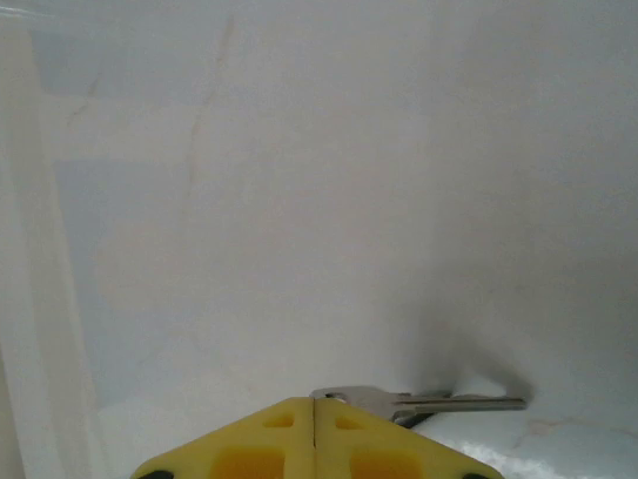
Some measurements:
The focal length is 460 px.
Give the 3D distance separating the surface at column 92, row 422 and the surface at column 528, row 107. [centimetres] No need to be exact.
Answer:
39 centimetres
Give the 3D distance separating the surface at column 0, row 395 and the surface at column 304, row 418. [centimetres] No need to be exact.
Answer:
75 centimetres
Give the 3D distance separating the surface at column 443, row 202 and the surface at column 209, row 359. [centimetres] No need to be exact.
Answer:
14 centimetres
